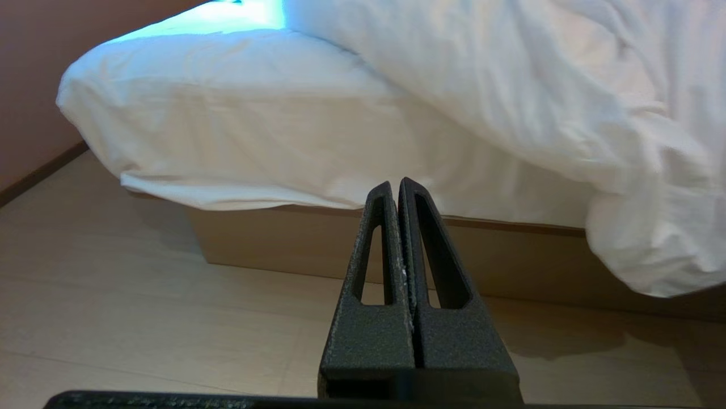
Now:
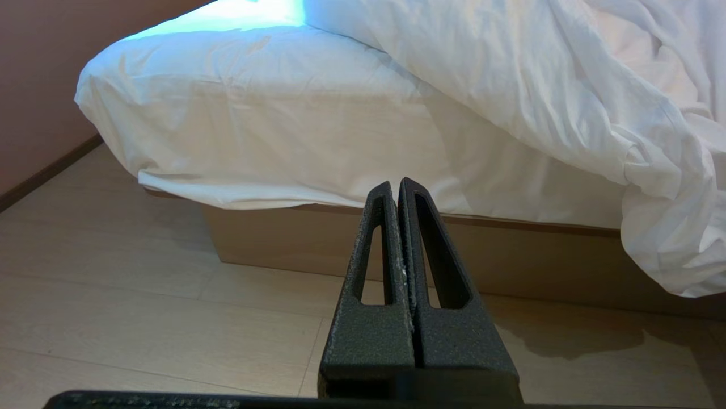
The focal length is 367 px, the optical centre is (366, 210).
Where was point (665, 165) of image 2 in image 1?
[614, 161]
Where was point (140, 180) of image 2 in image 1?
[123, 182]
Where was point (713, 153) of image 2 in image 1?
[662, 149]
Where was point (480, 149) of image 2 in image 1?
[453, 149]
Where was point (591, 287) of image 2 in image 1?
[571, 288]
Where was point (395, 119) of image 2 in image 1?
[369, 120]
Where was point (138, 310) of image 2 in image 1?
[123, 311]
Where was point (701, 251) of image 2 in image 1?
[655, 246]
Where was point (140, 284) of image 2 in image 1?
[126, 285]
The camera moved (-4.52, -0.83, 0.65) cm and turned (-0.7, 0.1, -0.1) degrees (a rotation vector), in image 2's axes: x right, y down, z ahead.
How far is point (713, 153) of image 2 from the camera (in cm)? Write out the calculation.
Same point in image 1: (662, 149)
Lens distortion: small
Corrected for the turn = (662, 149) rotated by (0.7, -0.1, 0.1) degrees = (662, 145)
Parallax in x = 662 − 713 = -51 px
Pixels from centre = 662 − 366 = 296 px
Depth = (focal length × move right − pixels from centre × move ahead) / parallax = (367 × (-4.52) − 296 × 0.65) / (-51) = (-1658.84 − 192.4) / (-51) = -1851.24 / (-51) = 36.3 cm
